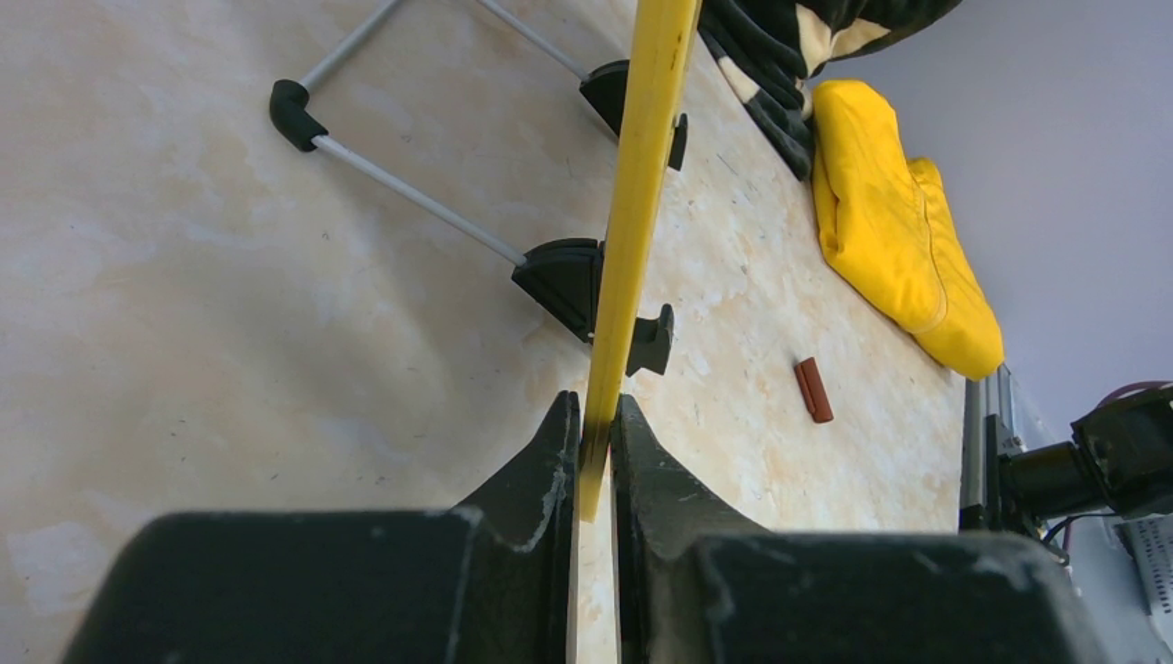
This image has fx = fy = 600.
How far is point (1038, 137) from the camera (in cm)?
70.0
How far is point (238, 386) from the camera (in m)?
0.156
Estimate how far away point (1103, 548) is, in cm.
74.8
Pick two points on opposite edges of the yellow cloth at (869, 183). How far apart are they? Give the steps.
Actual size ≈ 29.7 cm
Endpoints: (830, 82), (938, 360)
Size in pixels = sqrt((938 - 830)^2 + (360 - 82)^2) = 298 px
